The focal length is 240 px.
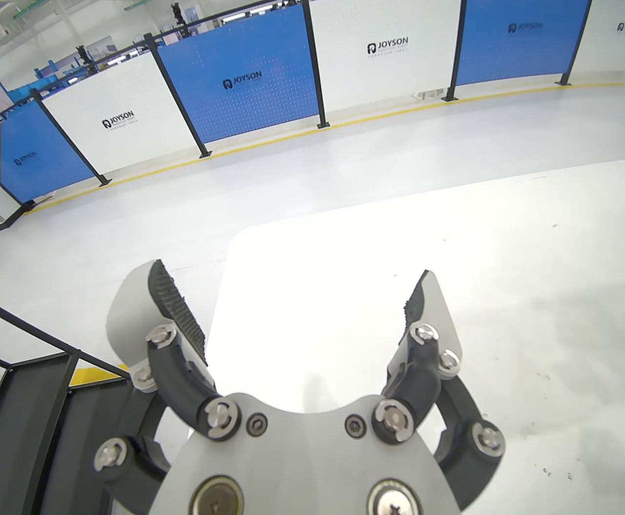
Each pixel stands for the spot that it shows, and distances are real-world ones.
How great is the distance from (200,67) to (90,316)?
260.2 centimetres

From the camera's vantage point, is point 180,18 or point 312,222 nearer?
point 312,222

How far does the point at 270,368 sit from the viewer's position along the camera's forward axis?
0.945 ft

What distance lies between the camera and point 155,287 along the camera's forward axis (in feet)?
0.305

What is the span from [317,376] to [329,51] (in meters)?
3.245

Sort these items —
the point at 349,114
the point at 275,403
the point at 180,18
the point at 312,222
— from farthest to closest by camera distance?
the point at 349,114
the point at 180,18
the point at 312,222
the point at 275,403

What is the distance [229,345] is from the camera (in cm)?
31.9

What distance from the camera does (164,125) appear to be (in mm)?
2700

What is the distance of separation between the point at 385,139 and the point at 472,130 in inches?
32.56

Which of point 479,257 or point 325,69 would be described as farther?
point 325,69

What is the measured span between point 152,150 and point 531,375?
12.370 ft

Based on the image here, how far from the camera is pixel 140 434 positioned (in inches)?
2.72

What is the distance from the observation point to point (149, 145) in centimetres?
283.0

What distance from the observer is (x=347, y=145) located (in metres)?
2.445

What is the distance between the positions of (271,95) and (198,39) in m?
0.873

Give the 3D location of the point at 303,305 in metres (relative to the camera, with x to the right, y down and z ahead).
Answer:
(0.000, 0.061, 0.340)

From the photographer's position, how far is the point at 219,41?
7.222ft

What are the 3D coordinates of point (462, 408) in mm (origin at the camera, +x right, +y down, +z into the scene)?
(53, 49, 75)

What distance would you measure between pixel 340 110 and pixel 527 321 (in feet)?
11.180

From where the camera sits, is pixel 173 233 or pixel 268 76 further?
pixel 268 76

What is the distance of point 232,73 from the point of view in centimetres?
242.5

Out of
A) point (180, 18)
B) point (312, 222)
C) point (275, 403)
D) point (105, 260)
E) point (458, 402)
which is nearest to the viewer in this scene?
point (458, 402)

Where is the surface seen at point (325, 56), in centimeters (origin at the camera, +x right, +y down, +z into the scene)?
(23.7, -225.9, 243.4)
